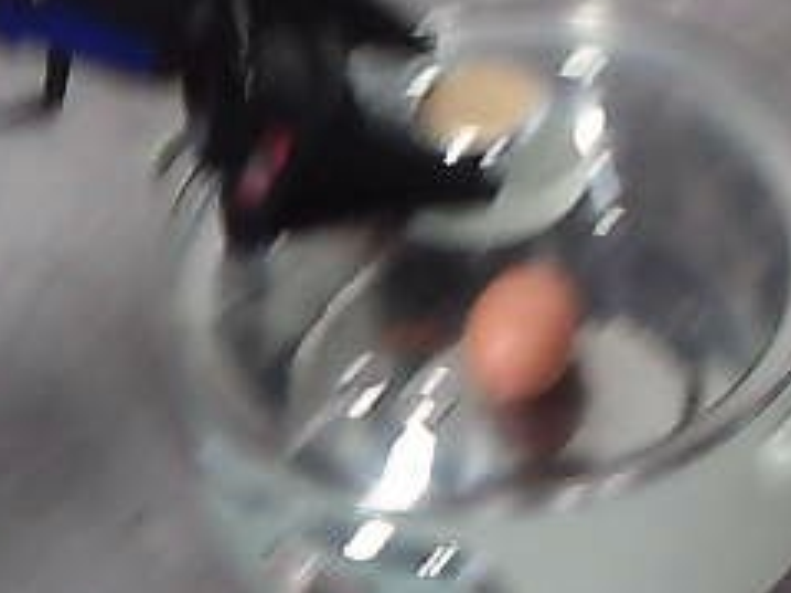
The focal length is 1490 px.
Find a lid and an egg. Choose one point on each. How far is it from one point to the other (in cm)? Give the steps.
Lid: at (633, 150), depth ≈ 58.4 cm
Egg: at (521, 319), depth ≈ 55.1 cm
Offset across the image ≈ 7.9 cm
Depth offset = 58.4 − 55.1 = 3.3 cm
Distance = √(offset across the image² + depth offset²) = √(7.9² + 3.3²) = 8.6 cm
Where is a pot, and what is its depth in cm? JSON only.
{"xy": [544, 548], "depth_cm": 45.7}
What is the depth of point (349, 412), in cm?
59.2
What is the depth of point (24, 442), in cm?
64.3
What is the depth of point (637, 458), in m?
0.450
